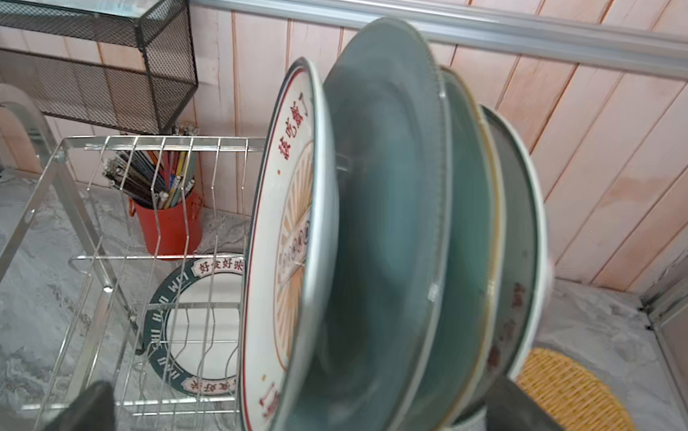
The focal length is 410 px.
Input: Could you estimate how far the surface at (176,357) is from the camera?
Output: 540 mm
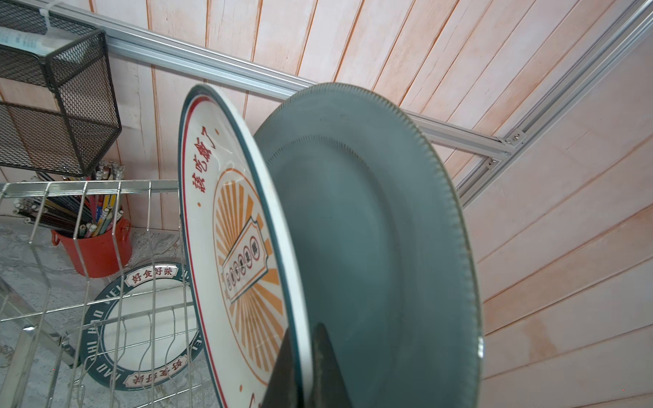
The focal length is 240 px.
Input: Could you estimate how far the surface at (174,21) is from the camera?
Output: 316 mm
